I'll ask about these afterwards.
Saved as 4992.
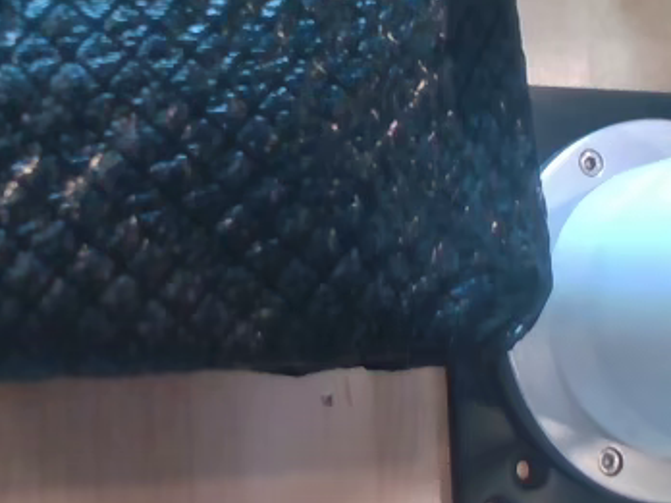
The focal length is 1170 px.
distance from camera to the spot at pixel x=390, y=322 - 25.7 centimetres
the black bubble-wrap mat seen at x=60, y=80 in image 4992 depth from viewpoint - 23.2 centimetres
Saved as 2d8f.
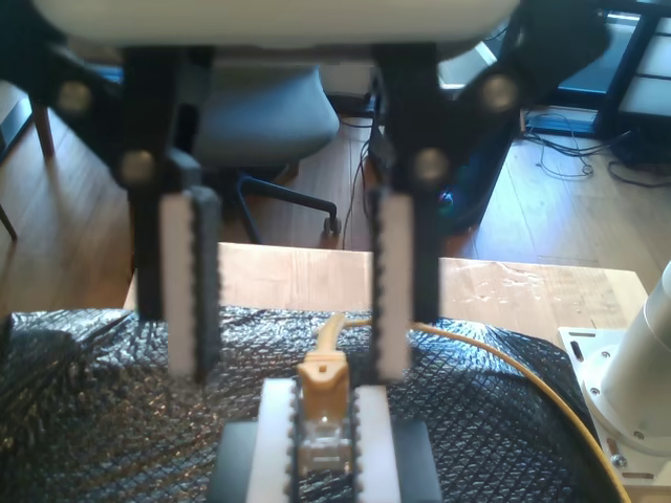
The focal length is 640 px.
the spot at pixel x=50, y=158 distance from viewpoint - 199.7 centimetres
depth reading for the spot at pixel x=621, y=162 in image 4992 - 38.2 centimetres
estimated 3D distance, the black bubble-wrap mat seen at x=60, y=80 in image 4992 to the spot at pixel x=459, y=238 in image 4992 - 9.4 centimetres
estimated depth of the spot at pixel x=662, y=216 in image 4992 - 33.1 centimetres
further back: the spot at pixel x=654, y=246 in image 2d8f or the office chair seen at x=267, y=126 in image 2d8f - the spot at pixel x=654, y=246 in image 2d8f
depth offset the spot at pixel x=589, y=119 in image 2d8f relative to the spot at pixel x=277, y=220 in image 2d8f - 67.6 centimetres
